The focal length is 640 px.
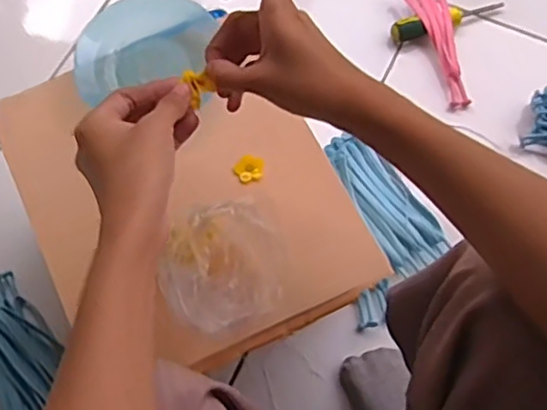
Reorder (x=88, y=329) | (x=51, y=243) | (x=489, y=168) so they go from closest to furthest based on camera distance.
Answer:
(x=88, y=329)
(x=489, y=168)
(x=51, y=243)

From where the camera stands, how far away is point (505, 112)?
2.601ft

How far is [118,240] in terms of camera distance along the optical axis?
0.32 meters

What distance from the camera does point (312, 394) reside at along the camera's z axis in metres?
0.69

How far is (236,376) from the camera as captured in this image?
2.255ft

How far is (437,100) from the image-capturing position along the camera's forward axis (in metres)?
0.80

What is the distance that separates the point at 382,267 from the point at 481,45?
1.486ft

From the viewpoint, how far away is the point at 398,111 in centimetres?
35.9

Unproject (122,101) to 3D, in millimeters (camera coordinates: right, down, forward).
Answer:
(-97, -67, 399)

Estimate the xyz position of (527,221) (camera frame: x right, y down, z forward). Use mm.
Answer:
(124, 7, 318)

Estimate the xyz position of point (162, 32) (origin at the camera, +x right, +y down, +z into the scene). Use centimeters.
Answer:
(-9.7, -15.1, 54.0)

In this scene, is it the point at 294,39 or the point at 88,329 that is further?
the point at 294,39

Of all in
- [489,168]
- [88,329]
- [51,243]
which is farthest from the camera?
[51,243]

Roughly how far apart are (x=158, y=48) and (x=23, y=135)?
0.14m

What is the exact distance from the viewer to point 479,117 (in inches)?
31.23

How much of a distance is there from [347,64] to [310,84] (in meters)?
0.03

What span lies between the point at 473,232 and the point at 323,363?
1.302 feet

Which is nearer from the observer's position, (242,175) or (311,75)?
(311,75)

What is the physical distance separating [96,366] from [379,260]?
259 mm

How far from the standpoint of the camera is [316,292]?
483 mm

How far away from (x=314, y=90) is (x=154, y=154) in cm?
10.0

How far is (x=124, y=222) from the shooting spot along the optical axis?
0.33m

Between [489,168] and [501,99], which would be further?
[501,99]
